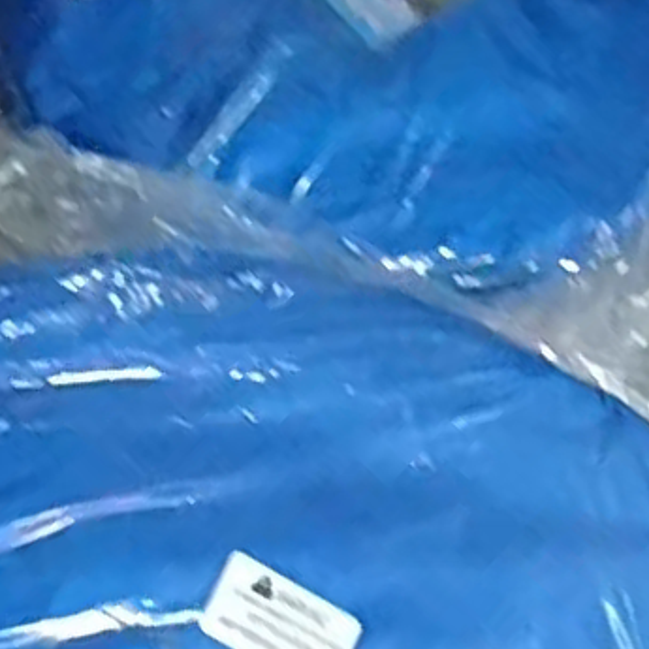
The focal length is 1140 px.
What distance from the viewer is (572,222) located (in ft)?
2.434

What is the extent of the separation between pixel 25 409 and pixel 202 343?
72 millimetres

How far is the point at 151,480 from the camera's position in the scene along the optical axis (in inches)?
15.64

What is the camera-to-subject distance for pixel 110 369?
0.413 m

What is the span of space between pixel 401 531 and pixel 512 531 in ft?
0.150

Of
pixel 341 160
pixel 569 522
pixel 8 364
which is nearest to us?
pixel 8 364

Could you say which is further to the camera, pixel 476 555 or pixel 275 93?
pixel 275 93

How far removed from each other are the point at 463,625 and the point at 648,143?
45.8 cm

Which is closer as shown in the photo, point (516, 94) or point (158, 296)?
point (158, 296)

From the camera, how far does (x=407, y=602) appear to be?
410mm

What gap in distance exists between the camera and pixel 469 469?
0.446 meters

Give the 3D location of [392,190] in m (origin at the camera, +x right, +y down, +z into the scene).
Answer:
(0.042, -0.085, 0.723)

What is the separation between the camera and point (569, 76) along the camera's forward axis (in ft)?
2.541

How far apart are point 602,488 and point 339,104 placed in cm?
36.0

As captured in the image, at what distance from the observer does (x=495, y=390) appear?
468 mm

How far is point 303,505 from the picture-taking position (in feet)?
1.353

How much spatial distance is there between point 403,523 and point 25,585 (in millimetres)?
138

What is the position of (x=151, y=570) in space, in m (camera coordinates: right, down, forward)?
(-0.058, 0.083, 0.384)

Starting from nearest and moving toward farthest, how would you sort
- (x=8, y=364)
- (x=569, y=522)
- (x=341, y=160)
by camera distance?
(x=8, y=364), (x=569, y=522), (x=341, y=160)

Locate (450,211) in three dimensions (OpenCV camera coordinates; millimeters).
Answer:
(79, -71, 725)

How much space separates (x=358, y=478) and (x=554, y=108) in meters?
0.417

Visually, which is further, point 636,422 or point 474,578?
point 636,422

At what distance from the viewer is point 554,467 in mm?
460
